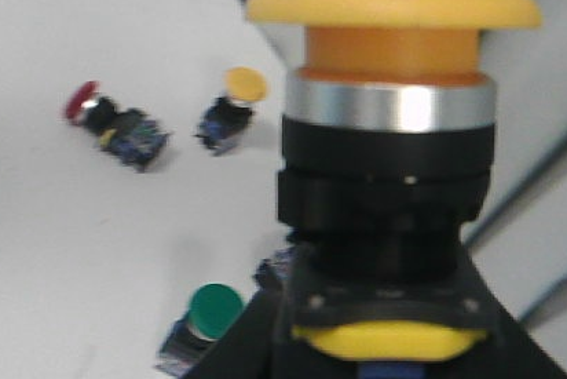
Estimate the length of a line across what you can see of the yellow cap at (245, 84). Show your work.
Real size ≈ 3.4 cm
Edges: (226, 84), (266, 84)
Size in the image = 266 − 226 = 40 px
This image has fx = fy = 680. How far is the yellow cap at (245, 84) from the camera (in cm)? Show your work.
Distance = focal length × real size ÷ size in the image = 680 × 3.4 ÷ 40 = 57.8 cm
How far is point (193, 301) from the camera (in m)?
0.431
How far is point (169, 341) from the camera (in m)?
0.454
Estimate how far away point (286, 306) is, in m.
0.093
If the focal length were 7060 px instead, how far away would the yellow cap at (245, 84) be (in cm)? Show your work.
Distance = focal length × real size ÷ size in the image = 7060 × 3.4 ÷ 40 = 600.1 cm
